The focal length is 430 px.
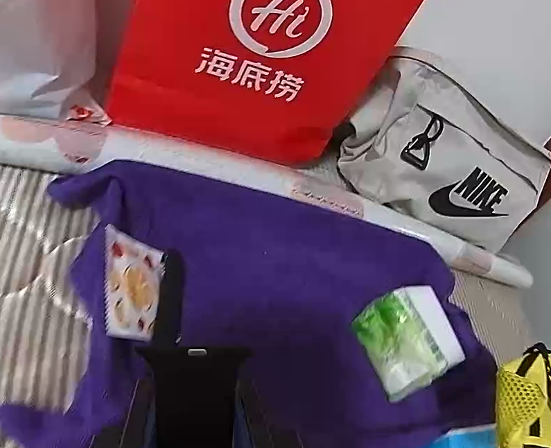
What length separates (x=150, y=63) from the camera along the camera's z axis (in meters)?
0.338

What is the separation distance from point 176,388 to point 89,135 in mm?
250

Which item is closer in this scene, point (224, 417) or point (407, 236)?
point (224, 417)

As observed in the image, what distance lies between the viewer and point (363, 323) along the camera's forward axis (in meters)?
0.341

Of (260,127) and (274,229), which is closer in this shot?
(274,229)

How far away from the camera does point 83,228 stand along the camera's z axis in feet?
0.940

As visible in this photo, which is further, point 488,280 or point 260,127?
point 488,280

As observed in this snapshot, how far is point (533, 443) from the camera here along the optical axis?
0.202 meters

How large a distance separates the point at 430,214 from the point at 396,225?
79 mm

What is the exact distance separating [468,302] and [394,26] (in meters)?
0.340

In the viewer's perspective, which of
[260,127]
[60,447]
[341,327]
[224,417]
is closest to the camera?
[224,417]

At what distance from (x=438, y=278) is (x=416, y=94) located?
19.4 cm

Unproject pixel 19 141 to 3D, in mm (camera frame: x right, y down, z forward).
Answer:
(-183, -67, 268)

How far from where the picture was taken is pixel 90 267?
9.36 inches

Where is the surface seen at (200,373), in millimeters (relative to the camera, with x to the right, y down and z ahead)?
(-19, 39, 105)

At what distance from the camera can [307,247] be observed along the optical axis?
37.6cm

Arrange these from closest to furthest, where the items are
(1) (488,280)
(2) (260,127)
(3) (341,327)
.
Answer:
1. (3) (341,327)
2. (2) (260,127)
3. (1) (488,280)

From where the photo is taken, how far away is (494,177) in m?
0.481

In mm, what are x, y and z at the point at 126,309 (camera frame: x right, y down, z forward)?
(-84, 48, 227)

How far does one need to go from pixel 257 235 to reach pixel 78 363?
0.179 m

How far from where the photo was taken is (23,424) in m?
0.161

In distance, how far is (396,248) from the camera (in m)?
0.419

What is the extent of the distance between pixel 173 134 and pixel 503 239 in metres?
0.467
